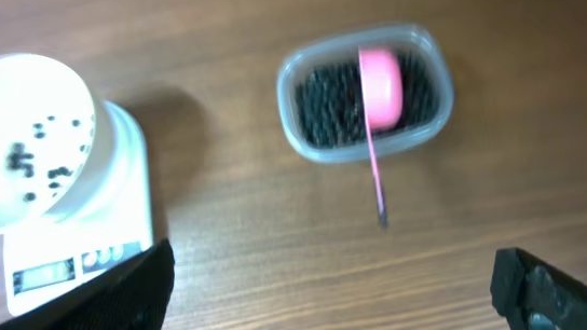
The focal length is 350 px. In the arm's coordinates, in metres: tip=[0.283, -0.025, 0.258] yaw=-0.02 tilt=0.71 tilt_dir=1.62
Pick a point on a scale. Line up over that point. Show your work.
Scale: at (59, 252)
Where the gripper would land: (355, 243)
Offset right in the image ≈ -0.305 m
Offset up in the image ≈ -0.013 m
Image right, in the arm's axes = (cos(yaw), sin(yaw)) = (cos(-0.02), sin(-0.02)) = (1.000, -0.020)
Image up, in the arm's axes = (-sin(yaw), cos(yaw)) = (0.020, 1.000)
Move = offset right * image right + offset up * image up = -0.305 * (1.000, -0.020) + (-0.013) * (0.020, 1.000) = (-0.305, -0.007) m
Goal = tip + move = (0.283, -0.025) + (-0.305, -0.007) = (-0.022, -0.032) m
Distance to move = sqrt((-0.305)^2 + (-0.007)^2) = 0.305 m
Lined up before moving (within 0.02 m)? 0.305 >= 0.02, so no
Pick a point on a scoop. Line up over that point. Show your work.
Scoop: at (381, 81)
Where the gripper would land: (355, 243)
Offset right in the image ≈ 0.025 m
Offset up in the image ≈ 0.134 m
Image right, in the arm's axes = (cos(yaw), sin(yaw)) = (cos(-0.02), sin(-0.02)) = (1.000, -0.020)
Image up, in the arm's axes = (-sin(yaw), cos(yaw)) = (0.020, 1.000)
Move = offset right * image right + offset up * image up = 0.025 * (1.000, -0.020) + 0.134 * (0.020, 1.000) = (0.028, 0.134) m
Goal = tip + move = (0.283, -0.025) + (0.028, 0.134) = (0.311, 0.109) m
Distance to move = sqrt(0.028^2 + 0.134^2) = 0.137 m
Lined up before moving (within 0.02 m)? 0.137 >= 0.02, so no
